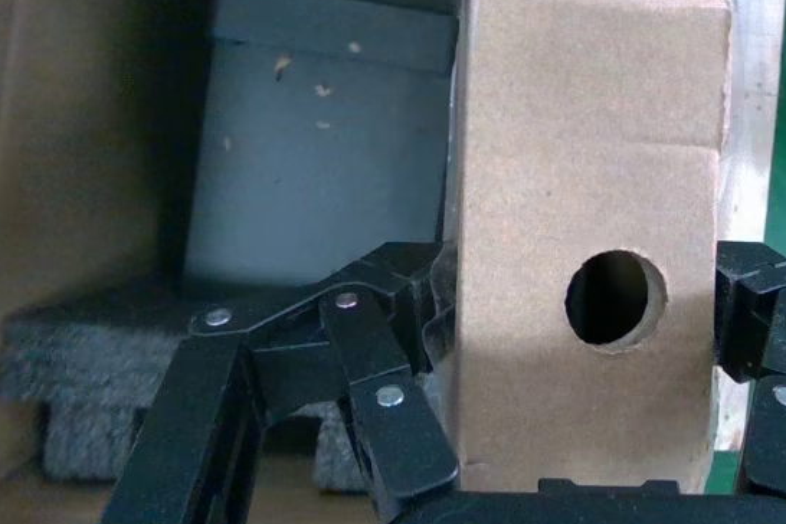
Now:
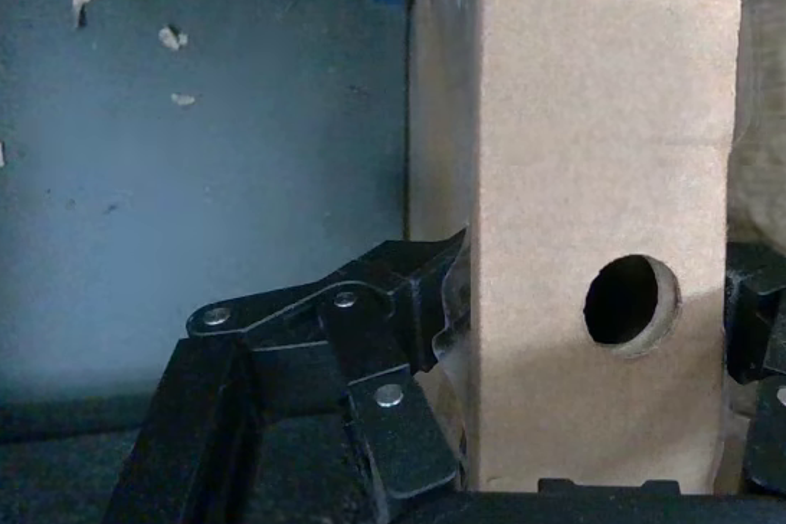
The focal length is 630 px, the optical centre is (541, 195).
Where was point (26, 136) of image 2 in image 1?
[241, 136]
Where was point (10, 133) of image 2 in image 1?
[234, 135]
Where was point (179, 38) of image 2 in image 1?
[326, 90]
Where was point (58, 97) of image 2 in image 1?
[259, 117]
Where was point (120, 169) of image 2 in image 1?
[284, 160]
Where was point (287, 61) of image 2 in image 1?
[381, 109]
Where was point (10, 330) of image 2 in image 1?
[216, 240]
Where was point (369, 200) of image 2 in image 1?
[417, 196]
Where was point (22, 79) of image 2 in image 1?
[244, 107]
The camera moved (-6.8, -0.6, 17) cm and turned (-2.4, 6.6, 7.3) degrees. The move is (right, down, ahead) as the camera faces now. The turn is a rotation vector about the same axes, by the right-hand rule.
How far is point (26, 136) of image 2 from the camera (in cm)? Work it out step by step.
In image 1: (241, 136)
Lens distortion: small
Without the rotation = (241, 136) rotated by (2.4, -6.6, -7.3) degrees = (138, 151)
Disparity in x = 138 - 26 = 112 px
Pixels from centre = 138 - 541 = -403 px
Depth = (focal length * move right - pixels from centre * move ahead) / disparity = (630 * (-6.8) - (-403) * 17) / 112 = (-4284 - (-6851)) / 112 = 2567 / 112 = 22.9 cm
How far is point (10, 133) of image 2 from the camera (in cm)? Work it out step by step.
In image 1: (234, 135)
Lens distortion: small
Without the rotation = (234, 135) rotated by (2.4, -6.6, -7.3) degrees = (130, 151)
Disparity in x = 130 - 10 = 120 px
Pixels from centre = 130 - 541 = -411 px
Depth = (focal length * move right - pixels from centre * move ahead) / disparity = (630 * (-6.8) - (-411) * 17) / 120 = (-4284 - (-6987)) / 120 = 2703 / 120 = 22.5 cm
